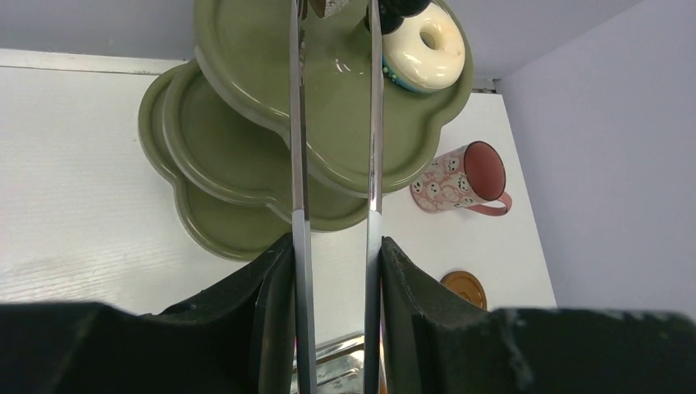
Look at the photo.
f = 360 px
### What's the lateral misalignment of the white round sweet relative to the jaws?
right by 5.1 cm

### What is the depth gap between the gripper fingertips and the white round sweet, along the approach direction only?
14.8 cm

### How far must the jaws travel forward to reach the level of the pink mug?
24.5 cm

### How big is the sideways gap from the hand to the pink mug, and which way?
right by 14.7 cm

